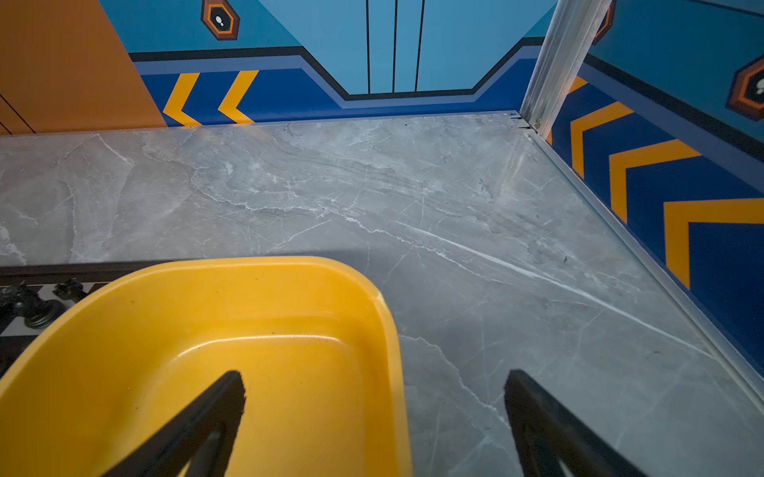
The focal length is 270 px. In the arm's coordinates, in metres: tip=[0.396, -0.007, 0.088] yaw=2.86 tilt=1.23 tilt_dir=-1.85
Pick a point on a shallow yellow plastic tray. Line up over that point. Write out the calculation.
Shallow yellow plastic tray: at (290, 320)
Spot straight below the gripper: (372, 426)
Offset right in the image ≈ -0.052 m
Offset up in the image ≈ 0.053 m
Image right, in the arm's axes = (cos(yaw), sin(yaw)) = (cos(2.86), sin(2.86)) = (-0.961, 0.278)
Image up, in the arm's axes = (-sin(yaw), cos(yaw)) = (-0.278, -0.961)
Move = offset right × image right + offset up × image up = -0.052 × (-0.961, 0.278) + 0.053 × (-0.278, -0.961) = (0.035, -0.065) m
Target = tip + move = (0.396, -0.007) + (0.035, -0.065) = (0.431, -0.072) m
Length of the move = √(0.035² + (-0.065)²) = 0.074 m
Already lined up (within 0.02 m)? 0.074 ≥ 0.02, so no
